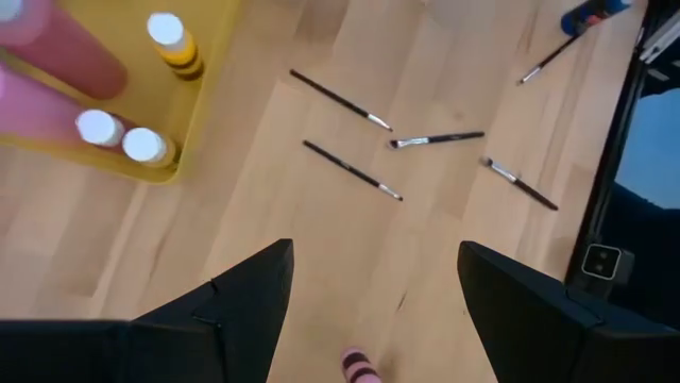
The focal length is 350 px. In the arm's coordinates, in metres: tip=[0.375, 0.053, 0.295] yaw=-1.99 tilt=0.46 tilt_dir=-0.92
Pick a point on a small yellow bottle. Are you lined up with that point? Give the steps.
Small yellow bottle: pixel (173, 38)
Where the gripper would land: (293, 225)
Offset right in the image ≈ -0.108 m
Offset up in the image ≈ 0.158 m
Image right, in the arm's axes = (cos(yaw), sin(yaw)) = (cos(-1.99), sin(-1.99)) = (-0.407, -0.913)
Image up, in the arm's axes = (-sin(yaw), cos(yaw)) = (0.913, -0.407)
Move = offset right * image right + offset up * image up = -0.108 * (-0.407, -0.913) + 0.158 * (0.913, -0.407) = (0.188, 0.034) m
Goal = tip + move = (0.375, 0.053) + (0.188, 0.034) = (0.563, 0.087) m
Distance to move = sqrt(0.188^2 + 0.034^2) = 0.191 m
Lined up (within 0.02 m)? 0.191 >= 0.02, so no
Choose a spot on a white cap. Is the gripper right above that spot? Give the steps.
White cap: pixel (100, 127)
Where the gripper would land: (293, 225)
Offset right in the image ≈ -0.161 m
Offset up in the image ≈ 0.083 m
Image right, in the arm's axes = (cos(yaw), sin(yaw)) = (cos(-1.99), sin(-1.99)) = (-0.407, -0.913)
Image up, in the arm's axes = (-sin(yaw), cos(yaw)) = (0.913, -0.407)
Move = offset right * image right + offset up * image up = -0.161 * (-0.407, -0.913) + 0.083 * (0.913, -0.407) = (0.141, 0.113) m
Goal = tip + move = (0.375, 0.053) + (0.141, 0.113) = (0.516, 0.166) m
Distance to move = sqrt(0.141^2 + 0.113^2) = 0.181 m
Lined up (within 0.02 m)? 0.181 >= 0.02, so no
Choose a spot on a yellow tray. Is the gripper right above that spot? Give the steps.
Yellow tray: pixel (164, 102)
Where the gripper would land: (293, 225)
Offset right in the image ≈ -0.140 m
Offset up in the image ≈ 0.135 m
Image right, in the arm's axes = (cos(yaw), sin(yaw)) = (cos(-1.99), sin(-1.99)) = (-0.407, -0.913)
Image up, in the arm's axes = (-sin(yaw), cos(yaw)) = (0.913, -0.407)
Move = offset right * image right + offset up * image up = -0.140 * (-0.407, -0.913) + 0.135 * (0.913, -0.407) = (0.180, 0.073) m
Goal = tip + move = (0.375, 0.053) + (0.180, 0.073) = (0.555, 0.126) m
Distance to move = sqrt(0.180^2 + 0.073^2) = 0.194 m
Lined up (within 0.02 m)? 0.194 >= 0.02, so no
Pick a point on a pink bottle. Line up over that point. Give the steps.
Pink bottle: pixel (44, 36)
Where the gripper would land: (293, 225)
Offset right in the image ≈ -0.182 m
Offset up in the image ≈ 0.137 m
Image right, in the arm's axes = (cos(yaw), sin(yaw)) = (cos(-1.99), sin(-1.99)) = (-0.407, -0.913)
Image up, in the arm's axes = (-sin(yaw), cos(yaw)) = (0.913, -0.407)
Move = offset right * image right + offset up * image up = -0.182 * (-0.407, -0.913) + 0.137 * (0.913, -0.407) = (0.199, 0.110) m
Goal = tip + move = (0.375, 0.053) + (0.199, 0.110) = (0.574, 0.163) m
Distance to move = sqrt(0.199^2 + 0.110^2) = 0.227 m
Lined up before the move (within 0.02 m)? 0.227 >= 0.02, so no
